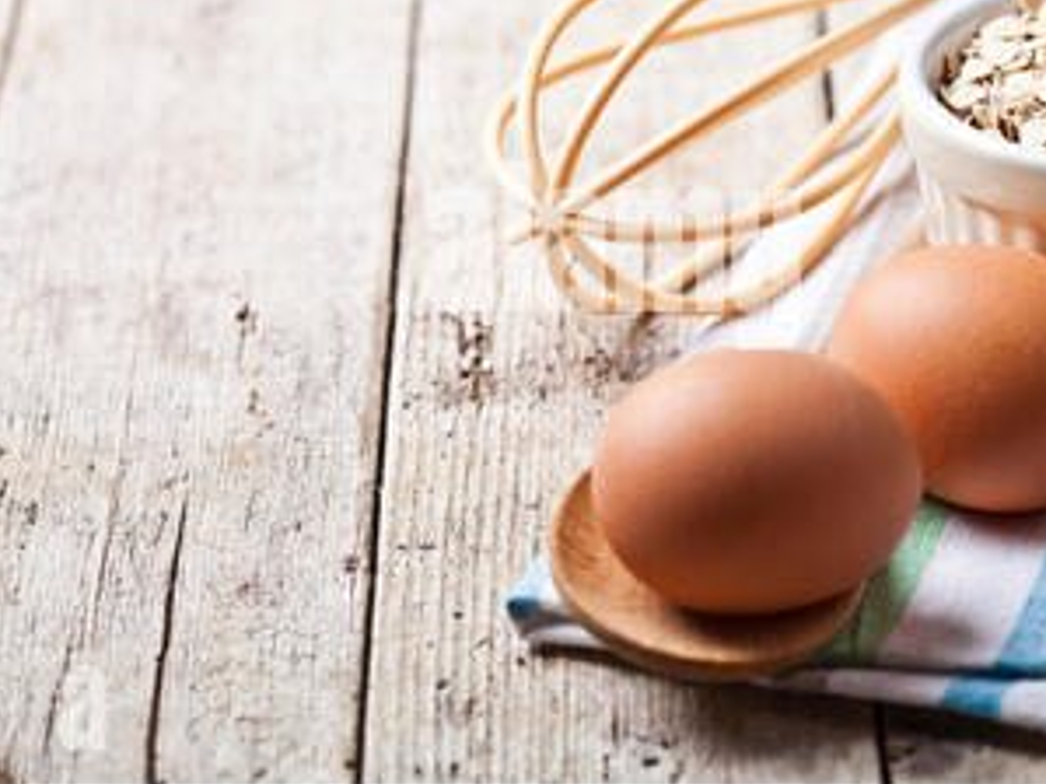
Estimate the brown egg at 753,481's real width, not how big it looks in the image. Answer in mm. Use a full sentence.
The brown egg at 753,481 is roughly 43 millimetres across.
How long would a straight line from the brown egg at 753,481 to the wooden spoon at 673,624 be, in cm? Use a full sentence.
The wooden spoon at 673,624 lies at a distance from the brown egg at 753,481 of about 3.4 centimetres.
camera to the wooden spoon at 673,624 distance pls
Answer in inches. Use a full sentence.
Relative to the camera, the wooden spoon at 673,624 sits at a depth of 21.1 inches.
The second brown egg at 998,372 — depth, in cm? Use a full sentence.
From the lens, the second brown egg at 998,372 is about 54.8 centimetres away.
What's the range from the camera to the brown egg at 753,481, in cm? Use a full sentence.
Relative to the camera, the brown egg at 753,481 sits at a depth of 51.8 centimetres.
